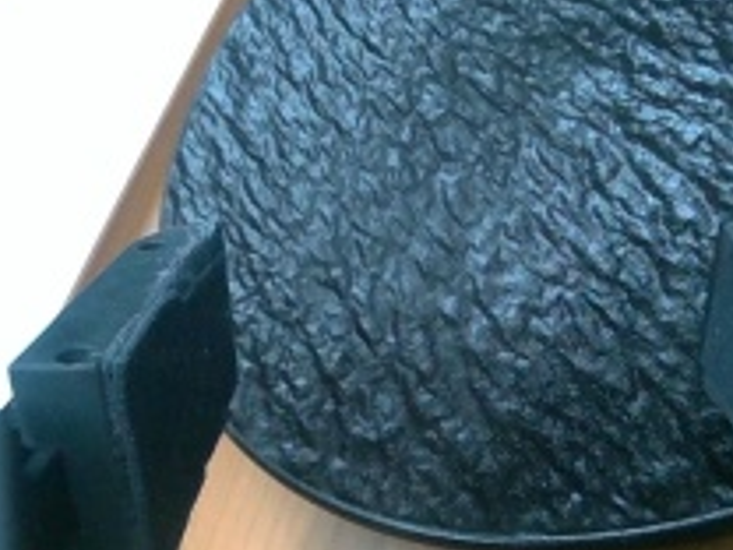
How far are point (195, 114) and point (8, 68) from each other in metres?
0.207

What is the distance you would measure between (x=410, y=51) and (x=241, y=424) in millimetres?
98

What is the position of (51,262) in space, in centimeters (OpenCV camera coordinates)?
(-10.5, -0.4, 26.6)

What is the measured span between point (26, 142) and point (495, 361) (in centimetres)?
25.2

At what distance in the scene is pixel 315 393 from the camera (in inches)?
5.79

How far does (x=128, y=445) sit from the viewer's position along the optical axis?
0.079 metres

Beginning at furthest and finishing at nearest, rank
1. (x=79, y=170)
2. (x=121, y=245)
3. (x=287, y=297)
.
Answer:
(x=79, y=170), (x=121, y=245), (x=287, y=297)

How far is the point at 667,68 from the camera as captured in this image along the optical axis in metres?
0.147

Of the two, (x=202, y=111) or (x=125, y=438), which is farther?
(x=202, y=111)

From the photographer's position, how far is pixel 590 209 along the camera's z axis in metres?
0.140

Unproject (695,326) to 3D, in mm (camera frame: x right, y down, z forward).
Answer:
(50, 8, 113)

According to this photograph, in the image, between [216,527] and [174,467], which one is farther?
[216,527]

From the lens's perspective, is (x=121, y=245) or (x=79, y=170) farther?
(x=79, y=170)

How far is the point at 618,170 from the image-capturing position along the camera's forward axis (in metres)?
0.141

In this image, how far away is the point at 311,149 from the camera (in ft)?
0.607

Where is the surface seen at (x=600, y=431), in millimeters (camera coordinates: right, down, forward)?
(38, 25, 120)

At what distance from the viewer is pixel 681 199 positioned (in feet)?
0.430

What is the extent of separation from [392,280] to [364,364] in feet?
0.062

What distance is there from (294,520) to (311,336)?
0.123ft

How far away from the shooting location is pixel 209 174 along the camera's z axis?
19.3 cm

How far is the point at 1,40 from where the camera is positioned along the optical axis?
39.3 cm

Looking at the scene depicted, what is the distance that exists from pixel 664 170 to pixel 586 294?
1.06 inches

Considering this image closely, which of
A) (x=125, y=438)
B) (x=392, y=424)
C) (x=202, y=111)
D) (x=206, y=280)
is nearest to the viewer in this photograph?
(x=125, y=438)
